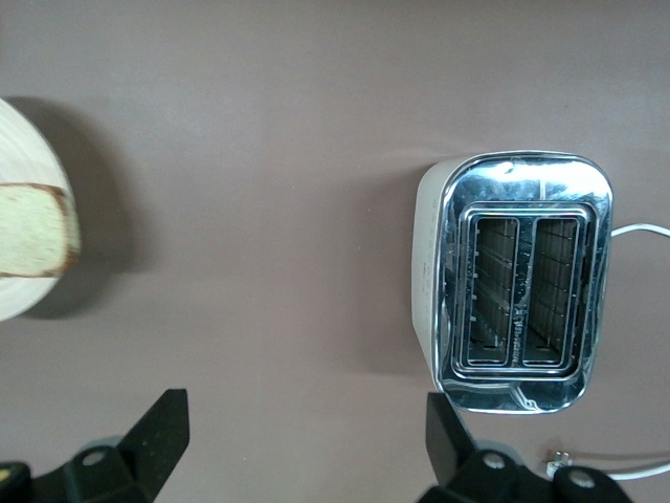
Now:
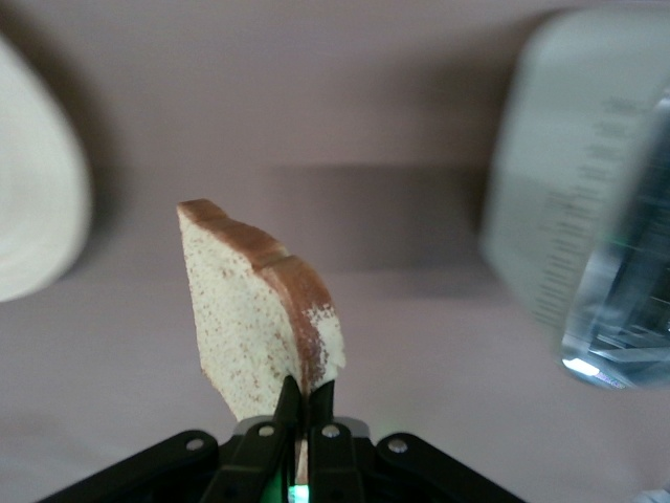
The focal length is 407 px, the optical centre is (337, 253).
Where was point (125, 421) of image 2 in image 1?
hidden
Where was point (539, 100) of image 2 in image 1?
[420, 210]
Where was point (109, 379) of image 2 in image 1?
[117, 431]
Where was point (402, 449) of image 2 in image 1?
on the gripper
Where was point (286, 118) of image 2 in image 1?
[268, 225]
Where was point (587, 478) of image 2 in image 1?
out of view
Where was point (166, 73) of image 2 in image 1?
[197, 196]
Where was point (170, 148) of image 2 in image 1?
[192, 242]
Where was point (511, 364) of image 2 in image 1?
hidden
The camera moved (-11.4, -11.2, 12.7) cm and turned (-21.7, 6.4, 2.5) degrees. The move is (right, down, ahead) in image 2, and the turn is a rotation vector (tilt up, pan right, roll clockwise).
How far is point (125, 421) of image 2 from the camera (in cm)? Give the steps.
Match in image 1: hidden, so can't triangulate
Depth by eye ~ 55.7 cm
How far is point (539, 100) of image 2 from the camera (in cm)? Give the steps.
Match in image 1: (420, 210)
Lens distortion: small
Without the rotation = (420, 210) rotated by (21.7, -6.4, -2.5) degrees = (374, 38)
Disparity in x = 374 - 539 = -165 px
Pixels from centre = 374 - 337 = 37 px
Depth = (focal length * move right - pixels from centre * move ahead) / disparity = (407 * (-11.4) - 37 * 12.7) / (-165) = (-4639.8 - 469.9) / (-165) = -5109.7 / (-165) = 31.0 cm
